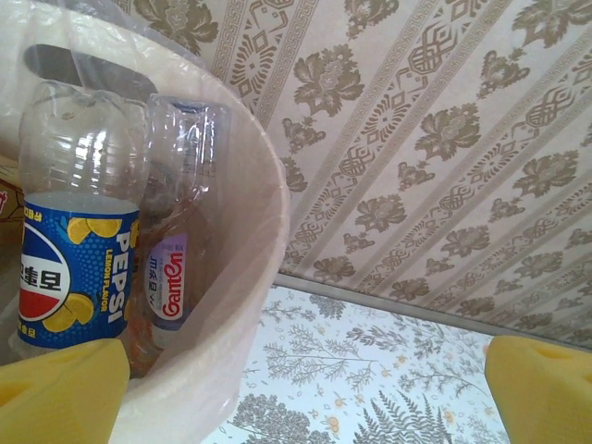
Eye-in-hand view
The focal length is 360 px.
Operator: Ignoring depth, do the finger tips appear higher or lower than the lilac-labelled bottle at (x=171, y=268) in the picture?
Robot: Lower.
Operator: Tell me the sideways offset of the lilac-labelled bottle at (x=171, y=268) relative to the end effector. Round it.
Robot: 9 centimetres left.
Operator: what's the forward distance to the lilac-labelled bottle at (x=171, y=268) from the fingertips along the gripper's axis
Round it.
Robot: 13 centimetres.
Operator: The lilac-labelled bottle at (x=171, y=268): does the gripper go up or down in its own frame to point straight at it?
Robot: Down.
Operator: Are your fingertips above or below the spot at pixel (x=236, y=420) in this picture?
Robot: Above.
